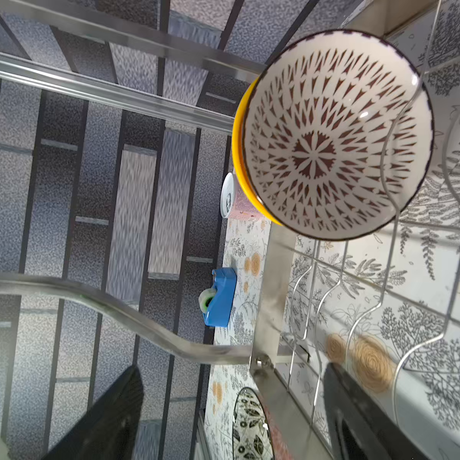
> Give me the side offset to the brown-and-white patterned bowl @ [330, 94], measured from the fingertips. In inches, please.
right 2.7 in
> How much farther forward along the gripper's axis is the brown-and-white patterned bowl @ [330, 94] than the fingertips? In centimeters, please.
14.1 cm
